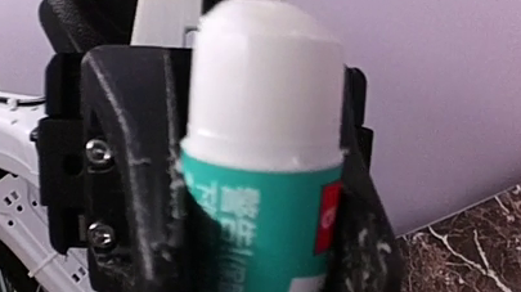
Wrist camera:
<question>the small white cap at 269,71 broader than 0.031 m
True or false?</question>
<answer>False</answer>
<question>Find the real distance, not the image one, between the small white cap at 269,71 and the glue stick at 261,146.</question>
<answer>0.009 m</answer>
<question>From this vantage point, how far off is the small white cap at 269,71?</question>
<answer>0.052 m</answer>
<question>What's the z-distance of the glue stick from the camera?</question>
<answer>0.053 m</answer>
